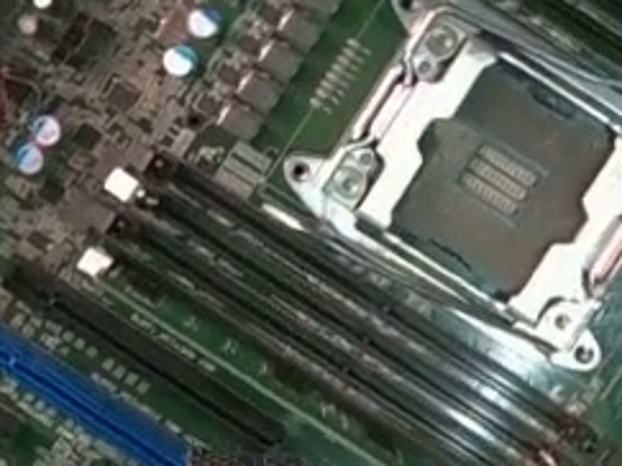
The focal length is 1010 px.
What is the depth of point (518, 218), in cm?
28.2
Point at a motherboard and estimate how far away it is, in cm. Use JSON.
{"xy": [436, 172], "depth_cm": 28.2}
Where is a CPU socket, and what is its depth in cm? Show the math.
Position in the image: (502, 177)
Endpoints: (428, 293), (567, 60)
Size in pixels = √((567 − 428)² + (293 − 60)²) = 271 px
Actual size ≈ 7.6 cm
Depth = focal length × actual size ÷ size in pixels = 1010 × 7.6 ÷ 271 = 28.3 cm
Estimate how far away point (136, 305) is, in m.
0.290
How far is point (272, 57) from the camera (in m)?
0.280
